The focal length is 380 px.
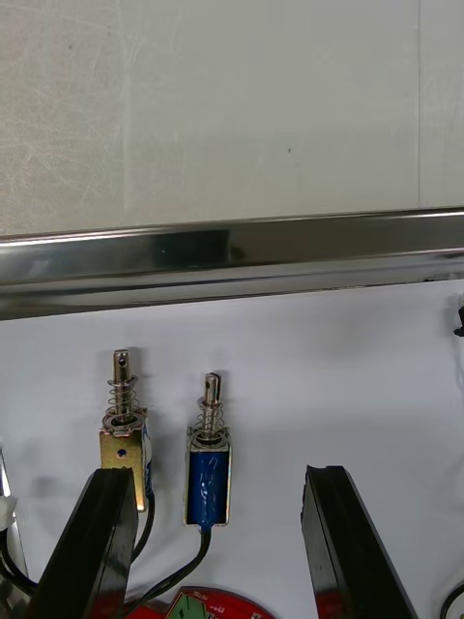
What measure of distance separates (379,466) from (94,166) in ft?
0.49

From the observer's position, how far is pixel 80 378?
0.13 meters

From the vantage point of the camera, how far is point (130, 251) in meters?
0.09

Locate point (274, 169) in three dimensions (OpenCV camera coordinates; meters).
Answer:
(0.017, -0.043, 0.124)

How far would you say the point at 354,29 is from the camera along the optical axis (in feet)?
0.39

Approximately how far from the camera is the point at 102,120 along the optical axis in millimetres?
116

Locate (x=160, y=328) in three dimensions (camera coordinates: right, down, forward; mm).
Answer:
(-21, 9, 127)

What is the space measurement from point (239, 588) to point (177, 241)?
14.0cm

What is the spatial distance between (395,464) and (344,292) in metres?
0.07

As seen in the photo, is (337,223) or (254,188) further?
(254,188)

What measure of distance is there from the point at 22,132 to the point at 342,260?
0.335ft

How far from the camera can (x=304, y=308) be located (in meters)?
0.13

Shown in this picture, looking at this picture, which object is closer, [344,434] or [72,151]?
[72,151]

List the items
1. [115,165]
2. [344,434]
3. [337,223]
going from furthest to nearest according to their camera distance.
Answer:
[344,434]
[115,165]
[337,223]

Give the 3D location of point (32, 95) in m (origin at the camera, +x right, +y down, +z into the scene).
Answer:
(-0.057, -0.062, 0.113)

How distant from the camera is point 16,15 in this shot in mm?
110

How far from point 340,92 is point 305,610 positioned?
0.646 feet

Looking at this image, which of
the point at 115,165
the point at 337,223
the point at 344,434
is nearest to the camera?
the point at 337,223

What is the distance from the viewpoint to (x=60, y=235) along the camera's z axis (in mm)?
92

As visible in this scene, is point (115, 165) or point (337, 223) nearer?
point (337, 223)

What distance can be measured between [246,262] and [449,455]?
4.74 inches

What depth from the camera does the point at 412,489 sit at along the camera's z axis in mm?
149

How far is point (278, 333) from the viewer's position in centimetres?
13.2
